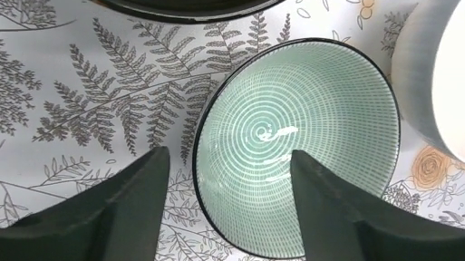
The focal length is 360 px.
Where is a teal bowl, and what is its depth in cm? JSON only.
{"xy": [310, 95], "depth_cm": 20.7}
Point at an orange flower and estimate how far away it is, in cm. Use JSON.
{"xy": [431, 163], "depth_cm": 28.3}
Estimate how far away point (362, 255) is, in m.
0.07
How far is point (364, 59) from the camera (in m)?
0.17
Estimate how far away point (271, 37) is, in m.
0.21
